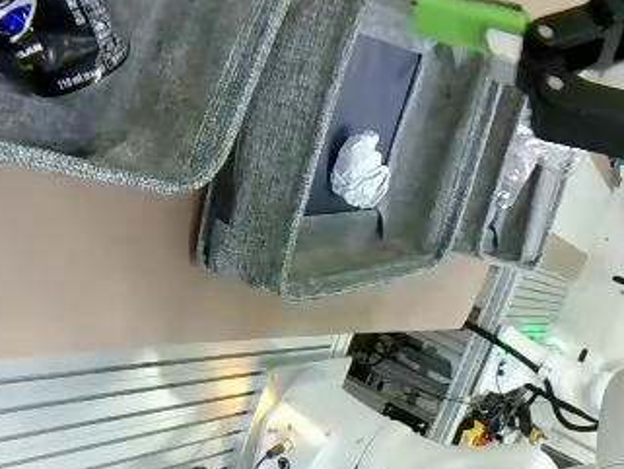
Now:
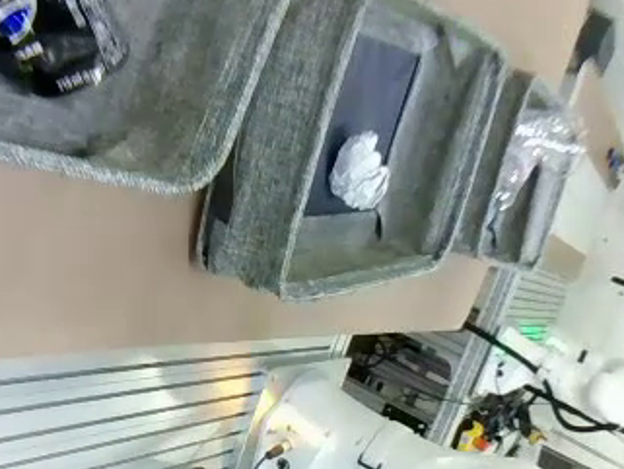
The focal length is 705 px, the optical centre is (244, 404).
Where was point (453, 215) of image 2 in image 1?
[454, 214]
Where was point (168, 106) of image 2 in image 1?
[168, 105]
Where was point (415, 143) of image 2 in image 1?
[416, 142]
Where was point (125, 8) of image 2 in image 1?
[126, 7]
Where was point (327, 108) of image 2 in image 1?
[328, 107]
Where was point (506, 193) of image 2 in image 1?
[507, 192]
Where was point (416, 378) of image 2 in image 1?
[417, 377]
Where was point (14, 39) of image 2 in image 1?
[15, 39]
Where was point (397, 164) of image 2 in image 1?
[398, 163]
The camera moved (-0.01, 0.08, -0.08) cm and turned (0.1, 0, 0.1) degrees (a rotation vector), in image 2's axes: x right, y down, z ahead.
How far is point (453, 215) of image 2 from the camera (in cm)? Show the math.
Match in image 1: (454, 214)
Lens distortion: too large to triangulate
Depth ~ 61.9 cm
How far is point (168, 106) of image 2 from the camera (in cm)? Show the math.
Match in image 1: (168, 105)
Lens distortion: too large to triangulate
Depth ~ 35.6 cm
